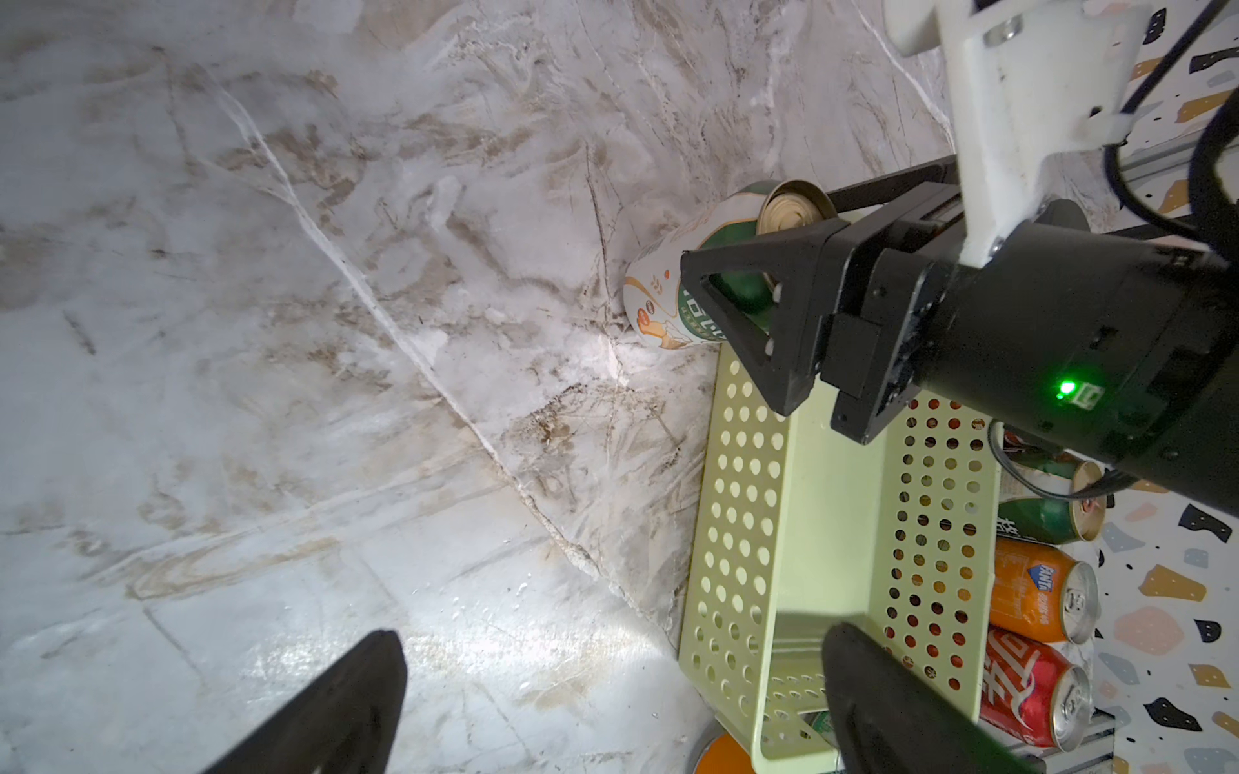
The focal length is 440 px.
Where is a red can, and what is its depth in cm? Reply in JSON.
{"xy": [1034, 689], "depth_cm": 29.2}
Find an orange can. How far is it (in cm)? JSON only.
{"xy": [1043, 603], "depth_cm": 29.5}
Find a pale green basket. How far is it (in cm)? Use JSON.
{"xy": [841, 530], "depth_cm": 35.7}
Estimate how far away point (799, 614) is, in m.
0.336
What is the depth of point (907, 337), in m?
0.126
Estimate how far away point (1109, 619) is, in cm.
57.6
